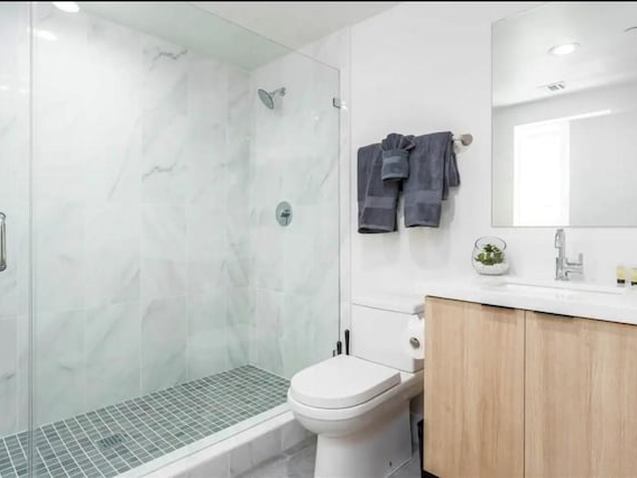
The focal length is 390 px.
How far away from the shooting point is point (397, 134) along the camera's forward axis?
190cm

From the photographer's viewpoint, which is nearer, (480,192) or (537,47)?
(537,47)

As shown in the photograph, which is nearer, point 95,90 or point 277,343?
point 95,90

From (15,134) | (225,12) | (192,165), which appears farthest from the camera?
(192,165)

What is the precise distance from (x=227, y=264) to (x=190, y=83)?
3.37ft

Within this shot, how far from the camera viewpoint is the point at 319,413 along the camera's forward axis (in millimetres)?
1428

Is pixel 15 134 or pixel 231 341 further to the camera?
pixel 231 341

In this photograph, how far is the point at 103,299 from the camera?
205cm

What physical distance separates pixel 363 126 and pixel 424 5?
1.72 metres

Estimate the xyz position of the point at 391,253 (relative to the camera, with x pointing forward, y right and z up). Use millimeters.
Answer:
(2053, 388, -74)

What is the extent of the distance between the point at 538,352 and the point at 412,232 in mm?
898

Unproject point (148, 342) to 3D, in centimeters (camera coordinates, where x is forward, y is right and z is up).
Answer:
(218, -93, -57)

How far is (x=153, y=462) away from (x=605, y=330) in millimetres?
1636

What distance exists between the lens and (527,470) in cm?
121

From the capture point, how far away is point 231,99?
2144 mm

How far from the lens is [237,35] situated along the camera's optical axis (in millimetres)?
885

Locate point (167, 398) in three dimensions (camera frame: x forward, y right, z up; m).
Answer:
(2.13, -0.81, -0.86)

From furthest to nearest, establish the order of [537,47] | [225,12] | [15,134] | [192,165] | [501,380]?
1. [192,165]
2. [15,134]
3. [501,380]
4. [537,47]
5. [225,12]

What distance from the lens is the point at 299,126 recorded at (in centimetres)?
224

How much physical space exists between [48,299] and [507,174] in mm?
2135

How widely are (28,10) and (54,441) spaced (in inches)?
70.2

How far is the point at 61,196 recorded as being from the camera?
188 centimetres

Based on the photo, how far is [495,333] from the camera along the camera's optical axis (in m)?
1.27
